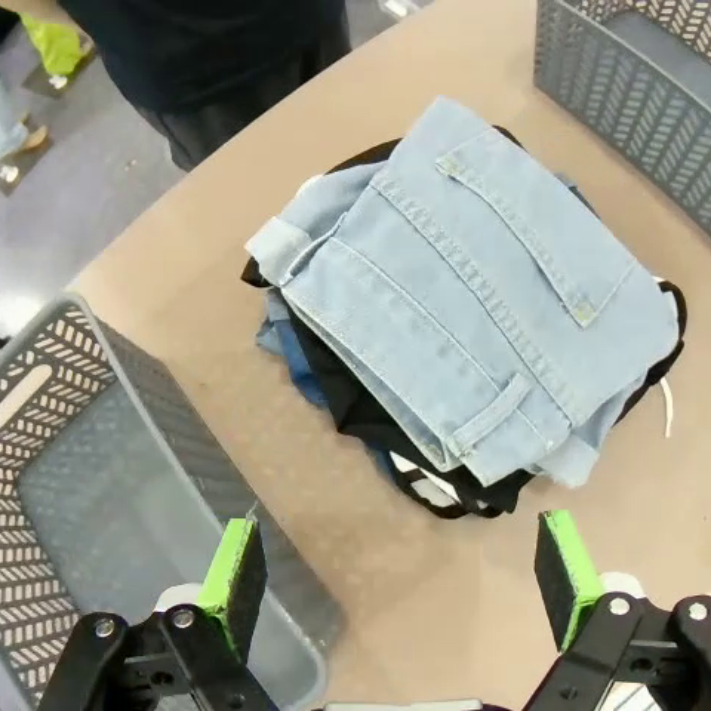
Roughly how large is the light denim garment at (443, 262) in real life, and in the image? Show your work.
True size ≈ 22.9 cm
Endpoints: (356, 167), (603, 437)
Apparent size = √((603 − 356)² + (437 − 167)²) = 366 px
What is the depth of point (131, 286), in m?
0.457
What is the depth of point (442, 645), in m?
0.360
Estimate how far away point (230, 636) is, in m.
0.100
